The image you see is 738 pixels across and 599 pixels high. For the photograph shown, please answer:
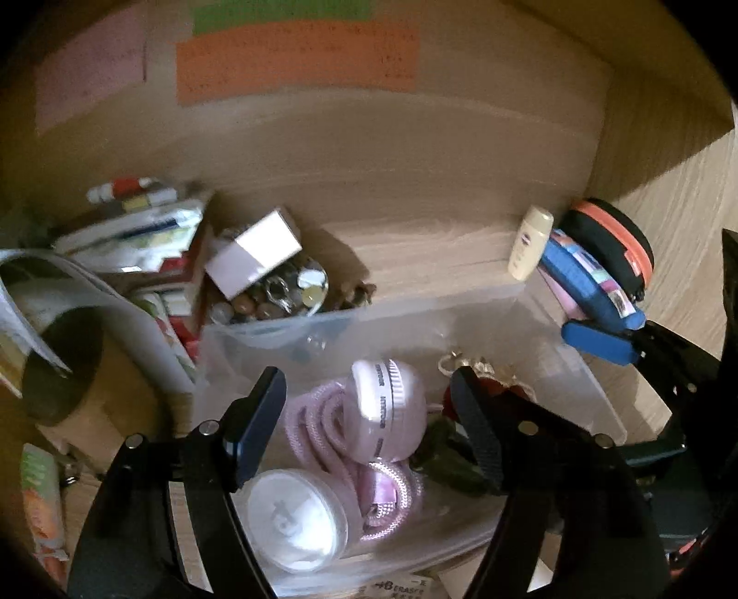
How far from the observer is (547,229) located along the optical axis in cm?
28.5

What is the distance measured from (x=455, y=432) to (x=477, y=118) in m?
0.281

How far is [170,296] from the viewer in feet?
0.503

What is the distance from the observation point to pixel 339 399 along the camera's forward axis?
0.619 ft

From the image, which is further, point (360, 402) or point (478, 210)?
point (478, 210)

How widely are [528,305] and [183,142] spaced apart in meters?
0.403

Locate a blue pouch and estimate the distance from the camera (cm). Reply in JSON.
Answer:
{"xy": [591, 281], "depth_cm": 25.9}

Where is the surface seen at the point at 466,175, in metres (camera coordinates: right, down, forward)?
(0.104, -0.136, 0.274)

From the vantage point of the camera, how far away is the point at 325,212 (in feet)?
0.858

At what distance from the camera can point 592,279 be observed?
0.852 ft

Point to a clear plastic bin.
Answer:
(462,305)

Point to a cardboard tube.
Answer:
[60, 369]

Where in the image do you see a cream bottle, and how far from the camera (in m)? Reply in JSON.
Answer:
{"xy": [531, 244], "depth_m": 0.308}

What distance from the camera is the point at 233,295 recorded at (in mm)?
199

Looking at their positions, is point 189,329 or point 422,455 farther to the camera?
point 189,329

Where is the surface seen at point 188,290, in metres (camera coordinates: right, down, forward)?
(-0.122, -0.008, 0.164)

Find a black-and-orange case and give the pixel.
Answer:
(617, 244)

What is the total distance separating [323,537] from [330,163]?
27.0 cm

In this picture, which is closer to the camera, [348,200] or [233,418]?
[233,418]

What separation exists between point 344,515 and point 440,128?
12.16 inches

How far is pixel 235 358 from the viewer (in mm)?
187

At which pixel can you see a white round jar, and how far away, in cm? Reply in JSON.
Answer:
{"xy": [294, 520], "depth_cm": 10.9}

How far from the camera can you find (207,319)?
7.80 inches
